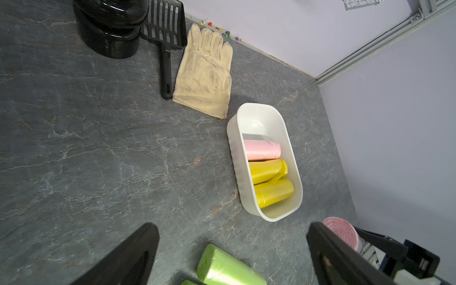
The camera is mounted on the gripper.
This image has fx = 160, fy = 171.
By how much should the gripper move forward to bring its tips level with the pink trash-bag roll at pixel column 260, row 149?
26 centimetres
Could you work out how far sideways the hand must move to line up with the pink trash-bag roll at pixel column 260, row 149?
7 centimetres to the right
Does the plain white plastic storage box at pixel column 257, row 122 sit on the left-hand side of the gripper in this picture?
No
what is distance of the stained beige cloth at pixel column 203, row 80 to the camera
39 centimetres
How much should the hand move up or down, in its own frame, to line up with the stained beige cloth?
3 centimetres up
Which ways, and how much each, should the gripper shift so its fingertips land on the green roll at pixel column 220, row 269?
1 centimetre to the left, 20 centimetres down, 8 centimetres forward
Along the gripper's forward direction, how far do the fingertips have left to the plain white plastic storage box?
37 centimetres
Where's the stained beige cloth relative to the claw, left or right?
Left
